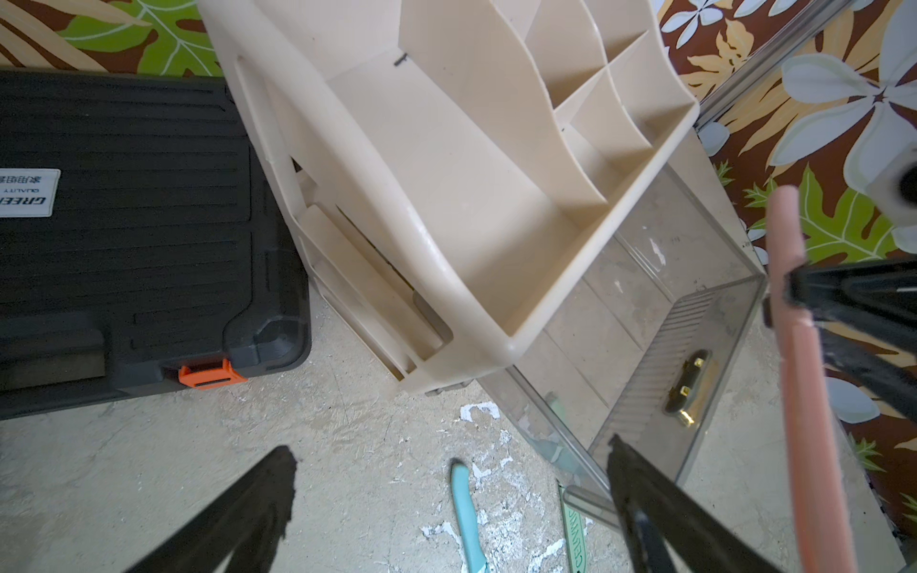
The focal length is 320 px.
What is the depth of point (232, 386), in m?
0.302
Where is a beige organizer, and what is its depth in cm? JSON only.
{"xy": [479, 153], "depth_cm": 16.7}
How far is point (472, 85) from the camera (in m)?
0.156
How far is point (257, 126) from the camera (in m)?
0.134
